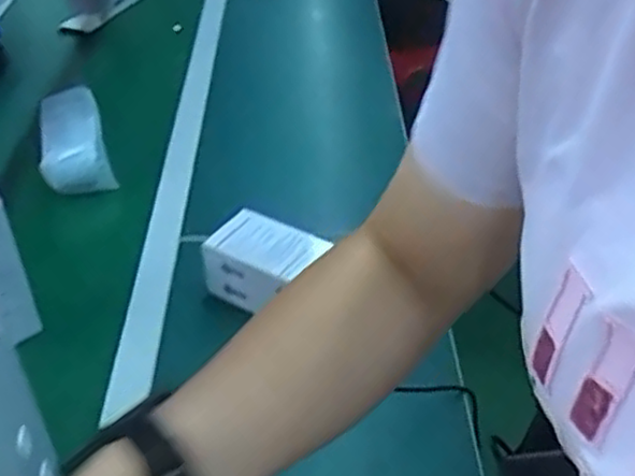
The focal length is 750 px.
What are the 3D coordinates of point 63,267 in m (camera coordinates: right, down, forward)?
(-0.349, 0.040, 1.028)

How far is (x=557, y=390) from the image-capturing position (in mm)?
274

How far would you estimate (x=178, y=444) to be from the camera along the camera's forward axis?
14.31 inches

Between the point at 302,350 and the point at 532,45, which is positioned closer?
the point at 532,45

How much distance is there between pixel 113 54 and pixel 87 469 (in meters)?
1.211

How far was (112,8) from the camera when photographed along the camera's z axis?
1.507 meters

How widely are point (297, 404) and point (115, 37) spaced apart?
1.260 metres

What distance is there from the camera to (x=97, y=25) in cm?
148.7

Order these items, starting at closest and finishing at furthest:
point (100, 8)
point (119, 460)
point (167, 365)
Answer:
point (119, 460) < point (167, 365) < point (100, 8)

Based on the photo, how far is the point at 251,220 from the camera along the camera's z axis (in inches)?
32.10

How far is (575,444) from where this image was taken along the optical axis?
276 mm

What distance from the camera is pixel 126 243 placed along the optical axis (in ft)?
3.669

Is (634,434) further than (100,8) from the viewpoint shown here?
No

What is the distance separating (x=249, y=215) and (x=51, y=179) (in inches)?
12.16

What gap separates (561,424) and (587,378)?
0.097 ft

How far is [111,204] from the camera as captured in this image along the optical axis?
109.9cm

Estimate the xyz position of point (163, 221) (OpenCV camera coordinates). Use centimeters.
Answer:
(-19.2, -2.0, 93.3)

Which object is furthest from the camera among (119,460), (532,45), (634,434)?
(119,460)

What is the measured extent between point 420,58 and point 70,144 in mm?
1253

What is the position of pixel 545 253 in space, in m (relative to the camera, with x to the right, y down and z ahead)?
(0.085, 0.006, 0.284)

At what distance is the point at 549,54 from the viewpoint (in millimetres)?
278

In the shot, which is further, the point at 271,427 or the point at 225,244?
the point at 225,244

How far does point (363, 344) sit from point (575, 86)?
0.189 metres
